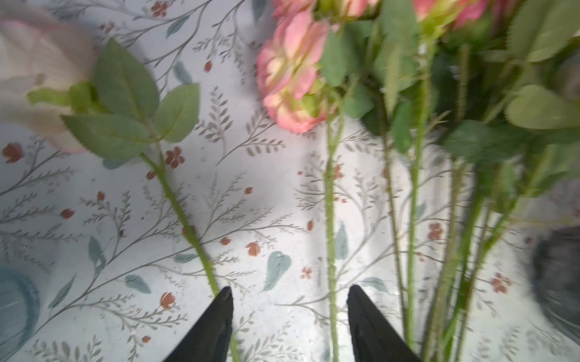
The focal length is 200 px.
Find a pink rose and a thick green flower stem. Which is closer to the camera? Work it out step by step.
Pink rose: pixel (291, 54), depth ~ 14.1 cm
Thick green flower stem: pixel (160, 170), depth ~ 17.4 cm
Depths: 14.1 < 17.4
Closer to the camera: pink rose
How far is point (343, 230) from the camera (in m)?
0.18
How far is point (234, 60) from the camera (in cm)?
19.0
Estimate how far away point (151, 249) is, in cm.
16.7
